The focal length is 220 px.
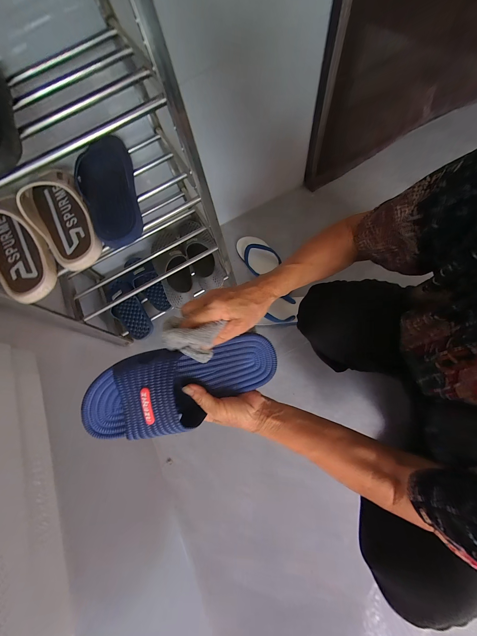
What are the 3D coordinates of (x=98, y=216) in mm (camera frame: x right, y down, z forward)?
(-247, -179, 396)

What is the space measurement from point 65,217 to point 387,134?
1.088 metres

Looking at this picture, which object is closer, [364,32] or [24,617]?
[24,617]

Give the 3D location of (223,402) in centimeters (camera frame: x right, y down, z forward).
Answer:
(-2.1, 11.4, 29.9)

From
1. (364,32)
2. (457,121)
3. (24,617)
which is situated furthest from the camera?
(457,121)

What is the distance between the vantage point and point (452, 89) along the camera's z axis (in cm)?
81.5

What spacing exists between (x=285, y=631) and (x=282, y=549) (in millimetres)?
156

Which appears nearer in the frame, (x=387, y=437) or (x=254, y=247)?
(x=387, y=437)

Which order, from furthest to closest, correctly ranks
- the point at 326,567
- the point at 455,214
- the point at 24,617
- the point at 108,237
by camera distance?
the point at 326,567 → the point at 108,237 → the point at 24,617 → the point at 455,214

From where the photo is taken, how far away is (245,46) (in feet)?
1.460

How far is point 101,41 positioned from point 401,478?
711mm

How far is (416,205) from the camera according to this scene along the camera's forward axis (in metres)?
0.232

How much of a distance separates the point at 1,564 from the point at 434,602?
456mm

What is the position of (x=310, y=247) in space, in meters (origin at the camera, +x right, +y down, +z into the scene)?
(0.106, -0.104, 0.329)

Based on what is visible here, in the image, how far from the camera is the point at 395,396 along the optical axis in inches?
22.33

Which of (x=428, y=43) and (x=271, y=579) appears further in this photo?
(x=428, y=43)

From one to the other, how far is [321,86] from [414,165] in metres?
0.631

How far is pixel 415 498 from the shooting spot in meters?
0.229

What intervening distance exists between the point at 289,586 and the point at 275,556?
0.056 meters

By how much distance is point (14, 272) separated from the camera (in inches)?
14.97

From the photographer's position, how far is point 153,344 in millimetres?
744

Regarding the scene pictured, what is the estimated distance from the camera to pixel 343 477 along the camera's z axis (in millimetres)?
277

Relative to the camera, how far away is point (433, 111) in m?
0.844
